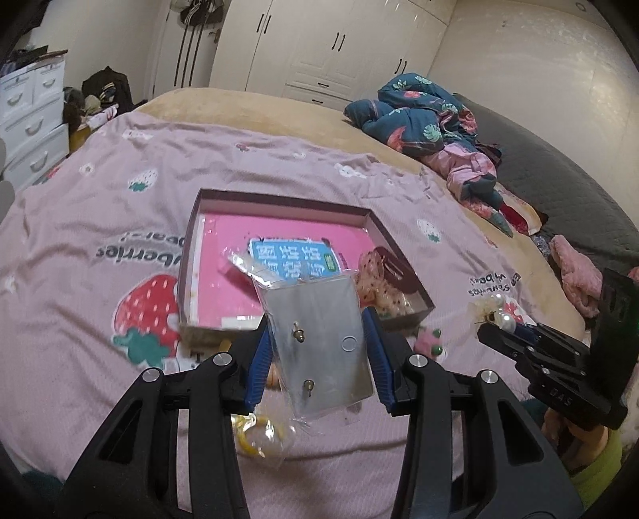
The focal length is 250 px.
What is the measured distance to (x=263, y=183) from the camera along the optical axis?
44.7 cm

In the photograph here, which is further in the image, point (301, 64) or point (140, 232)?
point (301, 64)

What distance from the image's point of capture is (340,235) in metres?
0.42

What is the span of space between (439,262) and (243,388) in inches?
18.13

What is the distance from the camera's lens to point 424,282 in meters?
0.39

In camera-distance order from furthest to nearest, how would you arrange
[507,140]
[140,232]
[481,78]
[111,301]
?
1. [481,78]
2. [507,140]
3. [140,232]
4. [111,301]

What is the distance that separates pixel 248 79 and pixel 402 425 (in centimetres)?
279.7

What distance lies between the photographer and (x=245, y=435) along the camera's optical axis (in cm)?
15.1

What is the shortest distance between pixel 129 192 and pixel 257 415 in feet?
1.24

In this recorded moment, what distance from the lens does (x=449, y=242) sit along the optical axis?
51.2 cm

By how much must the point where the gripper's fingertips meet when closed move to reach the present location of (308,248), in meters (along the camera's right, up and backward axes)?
(-0.015, 0.044, -0.228)

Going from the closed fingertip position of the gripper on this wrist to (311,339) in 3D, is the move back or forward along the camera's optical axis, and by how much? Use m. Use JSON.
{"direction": "back", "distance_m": 0.028}

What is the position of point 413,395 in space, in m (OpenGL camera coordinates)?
(0.030, -0.044, -0.064)

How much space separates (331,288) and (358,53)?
9.558ft

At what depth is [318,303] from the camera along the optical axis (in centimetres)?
10.8

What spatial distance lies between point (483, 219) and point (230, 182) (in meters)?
0.95

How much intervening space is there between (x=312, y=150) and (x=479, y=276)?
549 millimetres

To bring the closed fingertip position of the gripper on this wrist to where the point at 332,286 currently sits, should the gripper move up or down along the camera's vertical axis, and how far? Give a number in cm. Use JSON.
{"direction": "up", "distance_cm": 2.0}

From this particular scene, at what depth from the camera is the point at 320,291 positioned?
0.11 metres

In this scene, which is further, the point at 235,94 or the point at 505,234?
the point at 235,94

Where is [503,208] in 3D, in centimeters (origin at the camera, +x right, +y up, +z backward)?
(106.3, 26.5, -111.0)

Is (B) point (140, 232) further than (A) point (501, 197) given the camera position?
No

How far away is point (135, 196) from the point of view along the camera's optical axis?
1.001 feet

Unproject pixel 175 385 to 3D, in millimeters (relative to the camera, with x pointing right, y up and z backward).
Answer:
(-48, -44, -64)

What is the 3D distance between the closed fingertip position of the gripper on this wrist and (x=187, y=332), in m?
0.13

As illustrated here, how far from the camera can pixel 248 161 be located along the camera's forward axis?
0.48 meters

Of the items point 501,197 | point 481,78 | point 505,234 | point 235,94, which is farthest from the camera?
point 481,78
